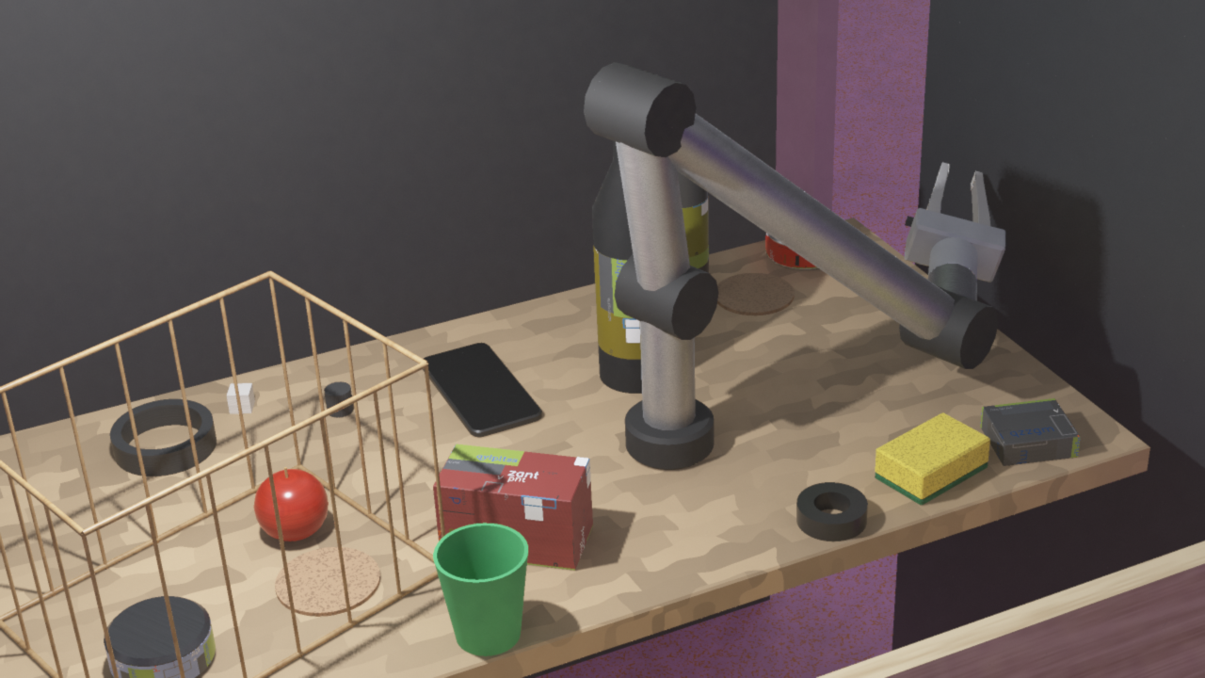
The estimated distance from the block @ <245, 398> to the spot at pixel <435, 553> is 0.41 m.
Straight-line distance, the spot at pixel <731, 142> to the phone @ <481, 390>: 0.40 m.
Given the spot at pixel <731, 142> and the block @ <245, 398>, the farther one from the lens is the block @ <245, 398>.
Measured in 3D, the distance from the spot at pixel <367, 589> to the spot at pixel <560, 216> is 0.74 m.
